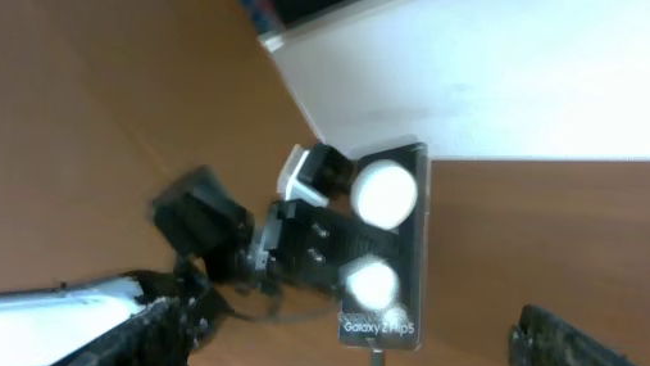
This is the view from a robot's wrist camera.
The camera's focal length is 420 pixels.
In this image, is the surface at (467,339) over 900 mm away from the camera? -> No
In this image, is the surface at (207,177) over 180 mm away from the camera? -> Yes
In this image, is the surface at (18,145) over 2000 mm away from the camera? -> No
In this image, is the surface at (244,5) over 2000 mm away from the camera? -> No
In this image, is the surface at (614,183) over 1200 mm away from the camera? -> No
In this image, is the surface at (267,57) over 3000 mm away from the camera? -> No
